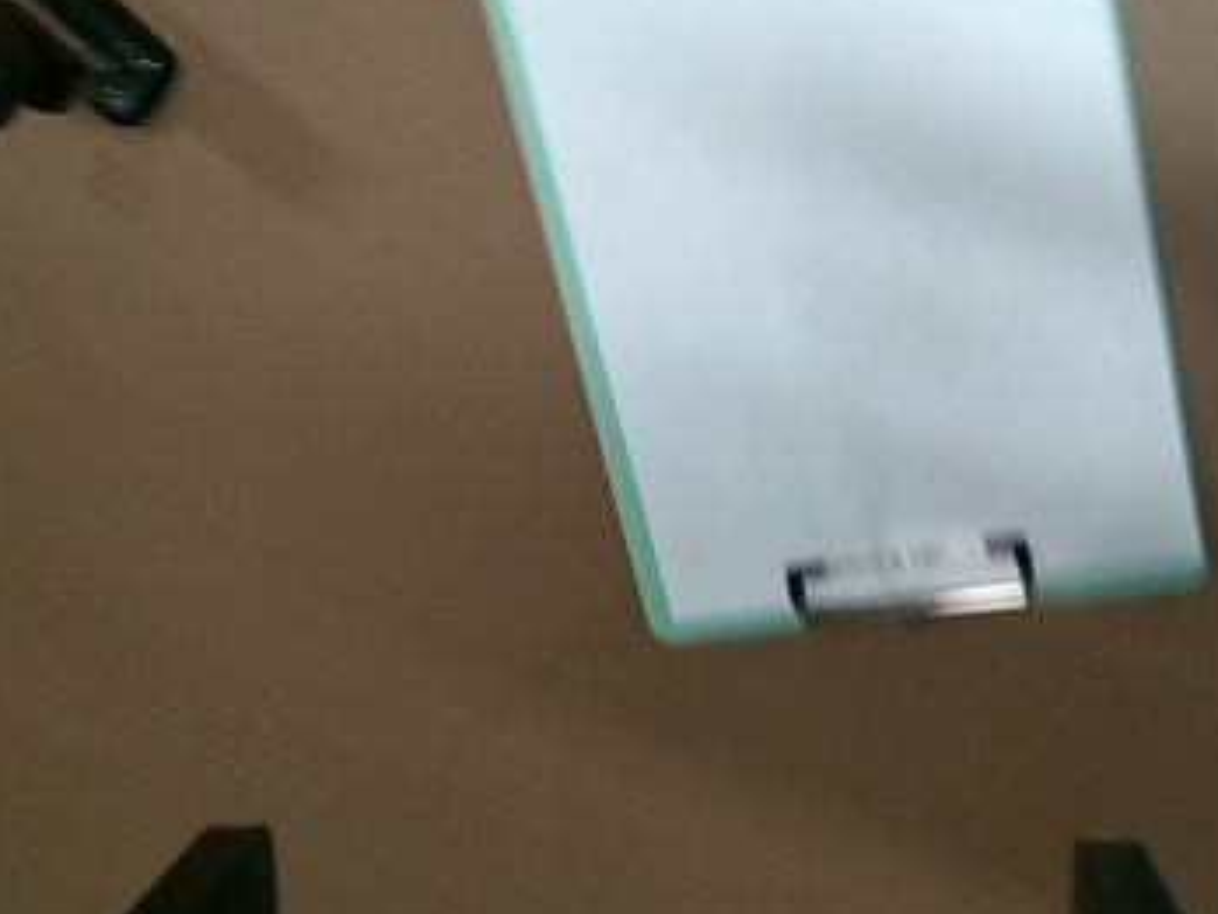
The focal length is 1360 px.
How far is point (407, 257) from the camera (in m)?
0.543
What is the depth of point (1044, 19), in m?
0.462
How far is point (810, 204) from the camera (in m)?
0.498
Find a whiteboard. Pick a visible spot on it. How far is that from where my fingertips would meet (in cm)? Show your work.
Where the fingertips would meet: at (685, 870), depth ≈ 16.4 cm
Whiteboard: at (810, 36), depth ≈ 48.2 cm
Ahead = object depth - fingertip depth = 48.2 - 16.4 = 31.8 cm
Right of the fingertips ≈ 2.3 cm
Down from the fingertips ≈ -18.1 cm
Total distance = sqrt(ahead^2 + right^2 + down^2) = sqrt(31.8^2 + 2.3^2 + (-18.1)^2) = 36.7 cm
